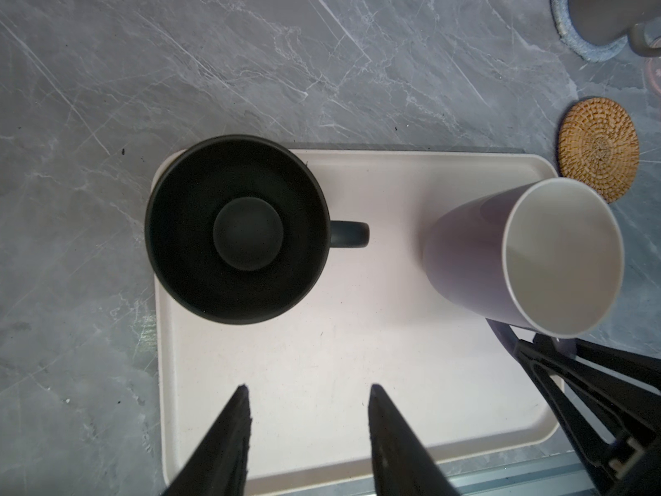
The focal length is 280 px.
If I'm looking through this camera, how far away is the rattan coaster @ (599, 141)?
0.299 m
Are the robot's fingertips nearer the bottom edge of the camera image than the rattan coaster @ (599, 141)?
Yes
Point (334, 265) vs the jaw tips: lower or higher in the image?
Higher
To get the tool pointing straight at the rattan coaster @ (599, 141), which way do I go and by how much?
Right by 0.316 m; up by 0.045 m
